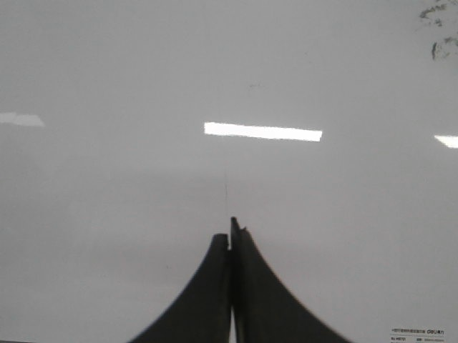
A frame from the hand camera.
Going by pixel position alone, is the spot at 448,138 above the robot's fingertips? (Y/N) Y
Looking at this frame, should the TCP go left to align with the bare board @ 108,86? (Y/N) Y
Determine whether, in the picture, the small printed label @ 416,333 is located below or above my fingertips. below
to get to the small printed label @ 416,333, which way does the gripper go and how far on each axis 6.7 in right; 7.4 in down; 6.0 in forward
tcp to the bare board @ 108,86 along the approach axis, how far ~8.7 in
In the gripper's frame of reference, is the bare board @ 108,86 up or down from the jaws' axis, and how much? 1.0 in up
